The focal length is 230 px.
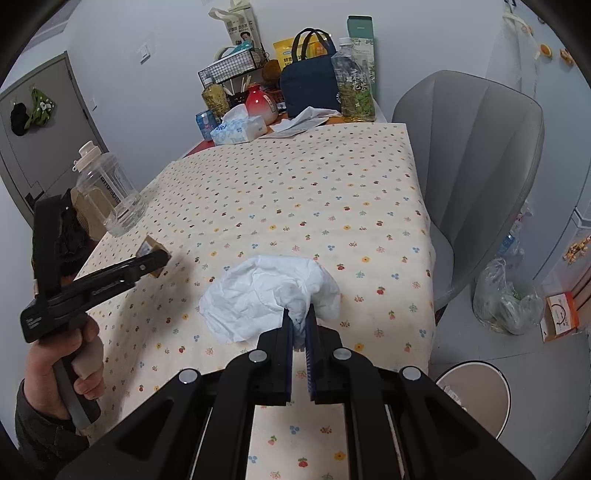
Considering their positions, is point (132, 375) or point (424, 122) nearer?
point (132, 375)

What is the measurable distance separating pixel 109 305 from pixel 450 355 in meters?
1.068

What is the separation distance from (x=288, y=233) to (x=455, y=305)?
947mm

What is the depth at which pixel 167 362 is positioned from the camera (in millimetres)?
185

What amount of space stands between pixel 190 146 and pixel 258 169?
972 mm

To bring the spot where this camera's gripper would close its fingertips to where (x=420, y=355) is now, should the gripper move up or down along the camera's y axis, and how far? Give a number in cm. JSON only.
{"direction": "down", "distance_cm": 4.3}

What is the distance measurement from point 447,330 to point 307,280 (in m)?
0.938

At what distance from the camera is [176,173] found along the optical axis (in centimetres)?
55.0

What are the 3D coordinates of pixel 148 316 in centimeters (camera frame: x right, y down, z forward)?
(-18.2, 7.8, 23.1)

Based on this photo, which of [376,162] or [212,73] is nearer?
[376,162]

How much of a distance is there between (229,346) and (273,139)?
0.476 m

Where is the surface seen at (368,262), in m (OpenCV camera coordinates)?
(0.071, 0.009, 0.212)

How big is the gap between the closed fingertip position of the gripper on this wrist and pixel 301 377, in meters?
0.065

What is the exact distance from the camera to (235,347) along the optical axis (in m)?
0.185

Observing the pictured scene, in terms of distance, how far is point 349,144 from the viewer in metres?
0.393

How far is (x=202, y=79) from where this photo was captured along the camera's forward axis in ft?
2.228

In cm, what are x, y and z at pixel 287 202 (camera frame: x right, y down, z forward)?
(-1.1, -6.9, 30.7)

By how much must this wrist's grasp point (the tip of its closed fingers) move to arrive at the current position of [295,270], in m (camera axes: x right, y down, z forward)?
(-0.001, -0.026, 0.017)

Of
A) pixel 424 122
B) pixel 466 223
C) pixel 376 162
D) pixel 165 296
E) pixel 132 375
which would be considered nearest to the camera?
pixel 132 375

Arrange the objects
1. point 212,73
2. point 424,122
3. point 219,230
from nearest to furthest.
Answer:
point 219,230 → point 424,122 → point 212,73

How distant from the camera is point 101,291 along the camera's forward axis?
0.132 metres

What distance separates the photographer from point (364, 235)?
0.236m

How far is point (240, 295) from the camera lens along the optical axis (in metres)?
0.146

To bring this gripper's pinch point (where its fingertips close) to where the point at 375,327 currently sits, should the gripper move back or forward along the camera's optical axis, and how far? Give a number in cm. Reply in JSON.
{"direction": "forward", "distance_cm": 3.9}

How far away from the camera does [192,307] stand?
226mm

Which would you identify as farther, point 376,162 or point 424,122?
point 424,122

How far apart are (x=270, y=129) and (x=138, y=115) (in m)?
1.098
